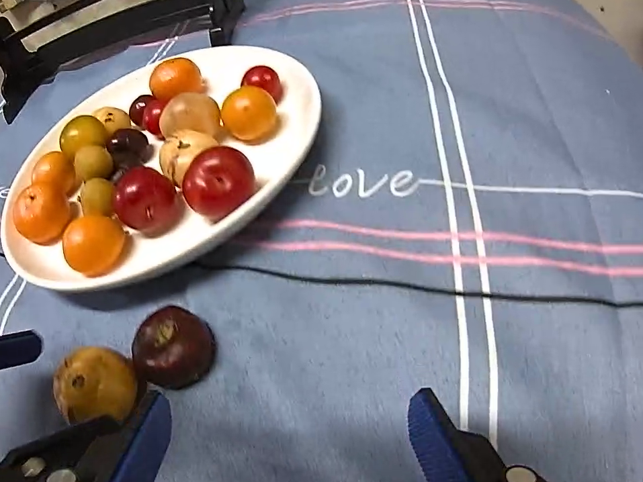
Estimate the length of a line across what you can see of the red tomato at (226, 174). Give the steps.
True size ≈ 4.0 cm
Opposite edges: (188, 204), (247, 158)
Apparent size = √((247 - 188)² + (204 - 158)²) = 75 px
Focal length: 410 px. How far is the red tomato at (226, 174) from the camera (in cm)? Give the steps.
Depth = focal length · true size / apparent size = 410 · 4.0 / 75 = 21.9 cm
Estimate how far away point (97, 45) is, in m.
0.45
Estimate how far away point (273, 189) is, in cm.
20.6
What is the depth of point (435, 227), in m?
0.21
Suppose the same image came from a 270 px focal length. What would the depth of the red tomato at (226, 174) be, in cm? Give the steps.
Depth = focal length · true size / apparent size = 270 · 4.0 / 75 = 14.4 cm
